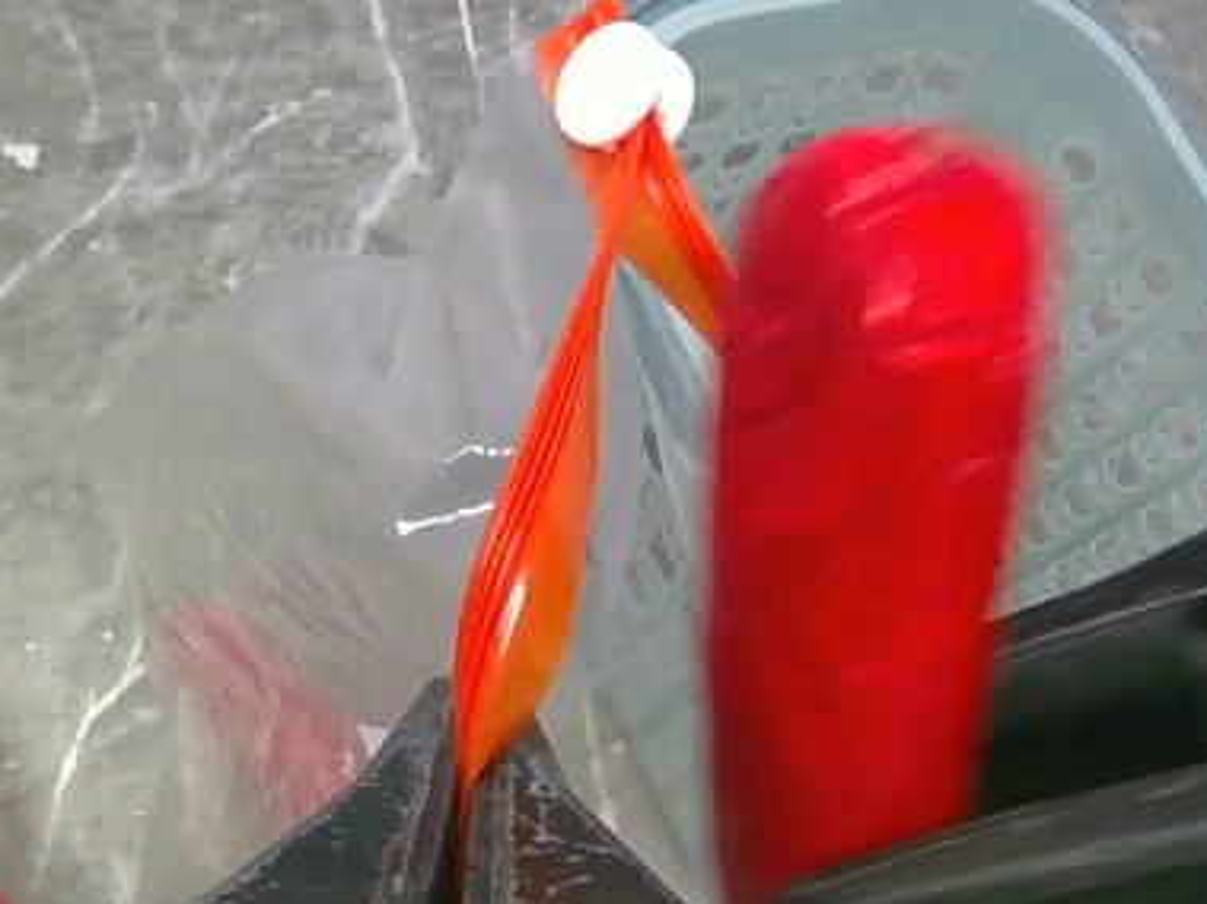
How much jaw opening does the red toy chilli pepper seen at [886, 323] require (mm)? A rough figure will do.
24 mm
What's the span of the red toy chilli pepper seen at [886, 323] along its longest direction (mm)? A rough figure will do.
61 mm
